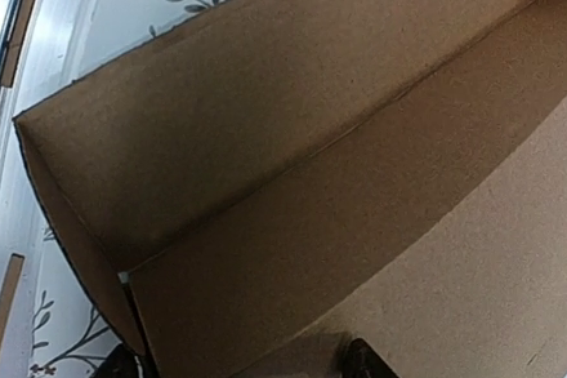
In this image, should the gripper shift left or right to narrow the gap between itself and the small tan strip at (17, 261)?

left

In the camera view, which way is the box at (383, 151) from the small tan strip: left or right?

right

The box at (383, 151) is the goal: which vertical direction on screen gets the small tan strip there?

up

Would the fingertips undershoot the level of the box at (383, 151) were the gripper moved 10 cm forward along its axis? Return a boolean.

false

